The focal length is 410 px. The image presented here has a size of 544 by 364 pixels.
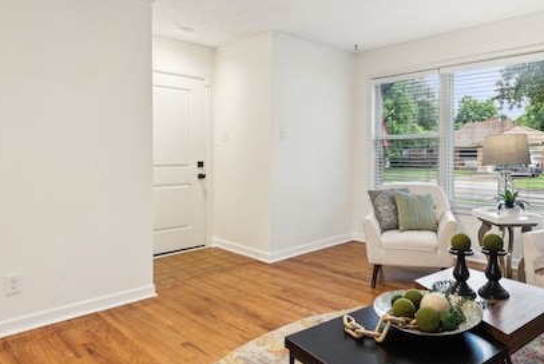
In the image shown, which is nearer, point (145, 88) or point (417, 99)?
point (145, 88)

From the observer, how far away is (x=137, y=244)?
3572 millimetres

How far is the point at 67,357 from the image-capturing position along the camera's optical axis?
2.65 metres

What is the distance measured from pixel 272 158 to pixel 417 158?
175cm

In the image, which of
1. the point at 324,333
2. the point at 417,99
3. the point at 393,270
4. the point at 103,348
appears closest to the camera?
the point at 324,333

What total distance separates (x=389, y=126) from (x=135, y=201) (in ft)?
10.0

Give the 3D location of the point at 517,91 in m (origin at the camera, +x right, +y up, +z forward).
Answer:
(2.43, 0.89, 3.71)

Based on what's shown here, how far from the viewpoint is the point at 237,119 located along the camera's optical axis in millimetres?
4857

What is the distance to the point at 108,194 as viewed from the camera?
340 centimetres

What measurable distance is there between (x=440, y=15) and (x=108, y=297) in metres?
3.74

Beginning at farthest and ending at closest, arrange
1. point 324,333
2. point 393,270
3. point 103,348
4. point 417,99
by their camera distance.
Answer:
point 417,99 > point 393,270 > point 103,348 > point 324,333

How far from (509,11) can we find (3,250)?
4412 millimetres

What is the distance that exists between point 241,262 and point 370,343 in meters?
2.99

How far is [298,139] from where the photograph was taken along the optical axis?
15.3 feet

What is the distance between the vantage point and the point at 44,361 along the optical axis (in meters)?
2.63

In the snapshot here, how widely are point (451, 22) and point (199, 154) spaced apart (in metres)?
3.21

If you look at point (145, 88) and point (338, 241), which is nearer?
point (145, 88)

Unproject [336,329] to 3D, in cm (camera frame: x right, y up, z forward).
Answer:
(28, -62, 175)

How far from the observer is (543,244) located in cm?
267

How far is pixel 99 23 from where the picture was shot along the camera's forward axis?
326 cm

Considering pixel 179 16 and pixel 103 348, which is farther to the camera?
pixel 179 16

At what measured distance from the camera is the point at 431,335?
4.96 feet

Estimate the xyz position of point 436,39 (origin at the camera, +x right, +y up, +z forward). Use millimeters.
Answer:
(1839, 1595, 4295)
